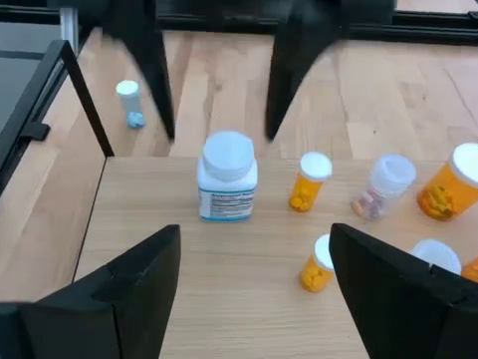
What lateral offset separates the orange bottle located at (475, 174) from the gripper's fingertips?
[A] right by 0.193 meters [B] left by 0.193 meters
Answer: A
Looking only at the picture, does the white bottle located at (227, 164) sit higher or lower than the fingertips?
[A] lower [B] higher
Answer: B
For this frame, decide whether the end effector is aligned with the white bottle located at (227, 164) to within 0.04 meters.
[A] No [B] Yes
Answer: B
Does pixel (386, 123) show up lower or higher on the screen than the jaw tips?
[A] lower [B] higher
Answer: B
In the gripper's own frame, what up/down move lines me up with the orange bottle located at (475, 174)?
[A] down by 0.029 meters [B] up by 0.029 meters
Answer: A
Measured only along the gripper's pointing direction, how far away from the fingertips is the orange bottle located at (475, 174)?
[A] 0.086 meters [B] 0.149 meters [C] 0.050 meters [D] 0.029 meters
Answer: B
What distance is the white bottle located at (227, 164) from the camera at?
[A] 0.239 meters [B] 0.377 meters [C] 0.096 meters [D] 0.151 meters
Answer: A
